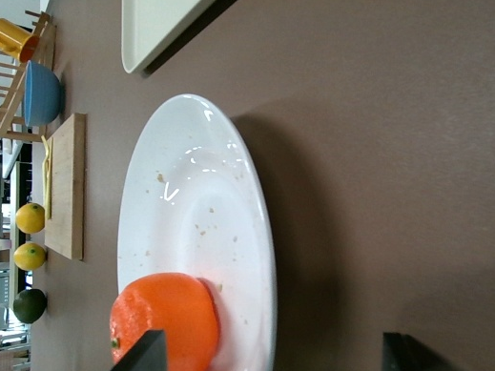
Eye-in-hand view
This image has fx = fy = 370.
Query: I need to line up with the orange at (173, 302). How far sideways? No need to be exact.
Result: left by 0.07 m
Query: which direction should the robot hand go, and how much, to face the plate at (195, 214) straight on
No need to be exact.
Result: left by 0.07 m and up by 0.04 m
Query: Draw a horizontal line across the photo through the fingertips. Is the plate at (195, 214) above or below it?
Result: above
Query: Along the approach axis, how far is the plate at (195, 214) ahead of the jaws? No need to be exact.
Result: about 0.12 m
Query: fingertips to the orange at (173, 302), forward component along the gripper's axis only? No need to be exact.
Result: about 0.06 m
